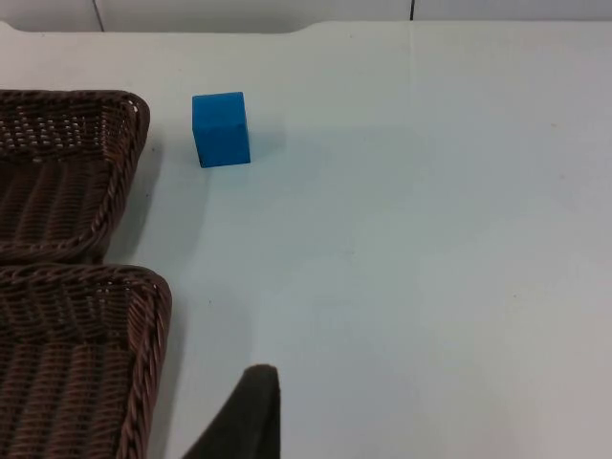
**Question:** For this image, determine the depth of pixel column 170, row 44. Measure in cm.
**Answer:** approximately 71.8 cm

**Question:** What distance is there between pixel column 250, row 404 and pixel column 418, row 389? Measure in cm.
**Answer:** approximately 33.6 cm

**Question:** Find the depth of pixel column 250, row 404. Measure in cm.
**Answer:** approximately 9.7 cm

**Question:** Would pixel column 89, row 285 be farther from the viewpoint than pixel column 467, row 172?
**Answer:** no

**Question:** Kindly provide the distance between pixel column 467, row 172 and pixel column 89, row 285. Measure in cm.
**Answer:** approximately 35.1 cm

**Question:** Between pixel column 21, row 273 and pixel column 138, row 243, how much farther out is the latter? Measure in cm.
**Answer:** approximately 9.9 cm

